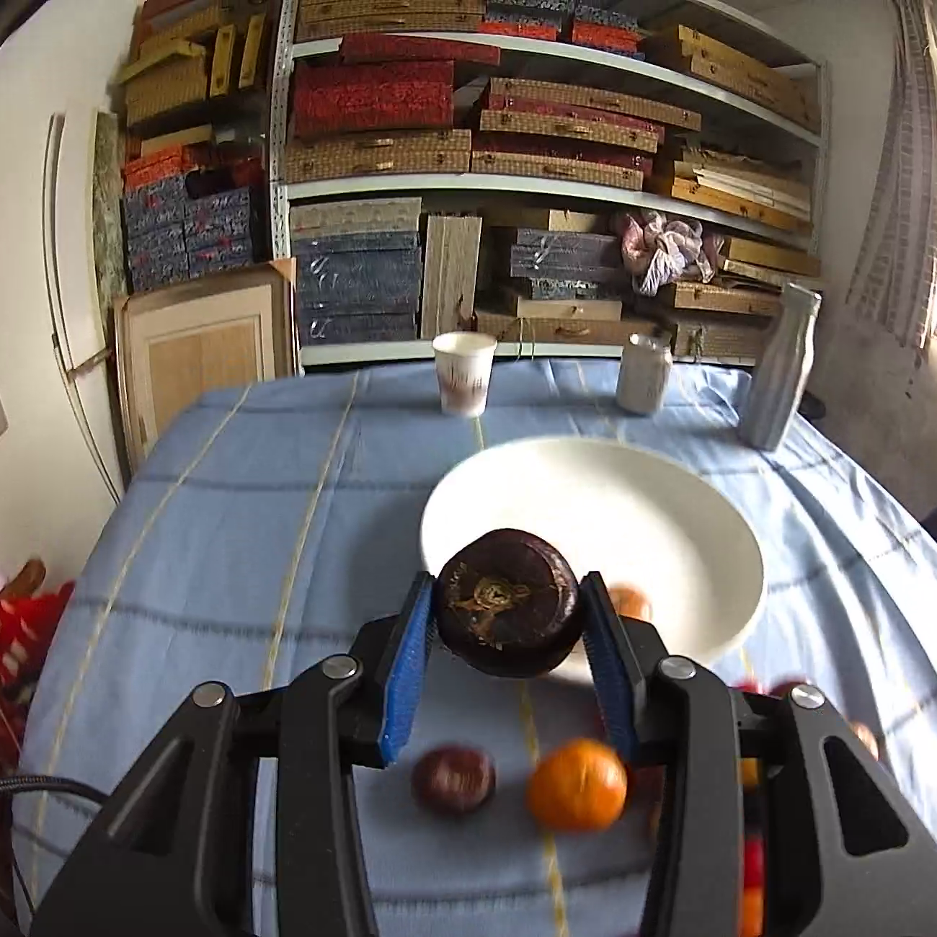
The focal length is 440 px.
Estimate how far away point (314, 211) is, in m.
1.037
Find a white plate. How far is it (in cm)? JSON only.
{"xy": [631, 515], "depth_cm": 37.4}
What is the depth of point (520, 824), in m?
0.173
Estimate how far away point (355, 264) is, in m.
1.153
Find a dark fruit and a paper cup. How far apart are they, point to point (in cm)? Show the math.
Dark fruit: pixel (455, 779), depth: about 17.7 cm
Paper cup: pixel (463, 356), depth: about 46.5 cm
Difference in the image plane: about 27.6 cm
Depth difference = 46.5 - 17.7 = 28.8 cm
Total distance = sqrt(difference in the image plane^2 + depth difference^2) = sqrt(27.6^2 + 28.8^2) = 39.9 cm
